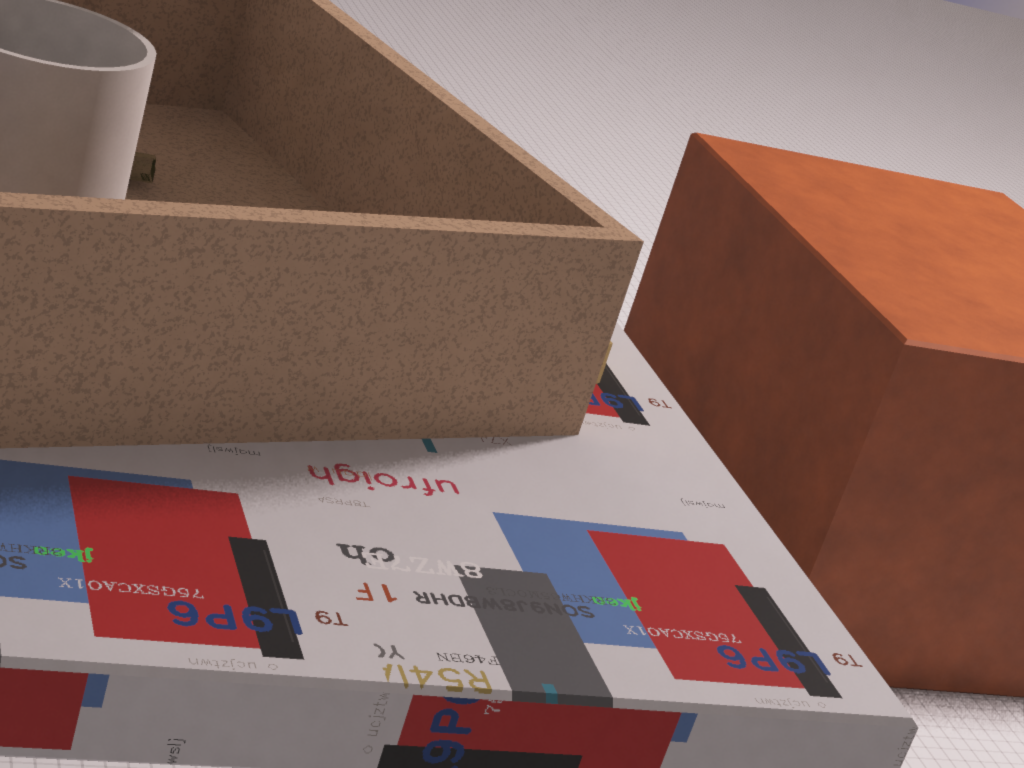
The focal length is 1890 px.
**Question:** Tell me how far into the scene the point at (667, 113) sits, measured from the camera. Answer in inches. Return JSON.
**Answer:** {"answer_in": 147}

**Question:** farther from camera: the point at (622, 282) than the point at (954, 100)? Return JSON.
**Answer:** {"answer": false}

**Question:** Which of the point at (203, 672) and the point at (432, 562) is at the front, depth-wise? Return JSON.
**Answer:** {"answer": "point at (203, 672)"}

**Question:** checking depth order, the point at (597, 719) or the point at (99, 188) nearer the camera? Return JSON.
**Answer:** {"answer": "point at (597, 719)"}

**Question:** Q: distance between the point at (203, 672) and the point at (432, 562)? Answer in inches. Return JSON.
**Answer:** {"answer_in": 4}

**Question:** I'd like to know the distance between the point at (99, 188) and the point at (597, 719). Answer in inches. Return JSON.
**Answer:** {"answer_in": 10}

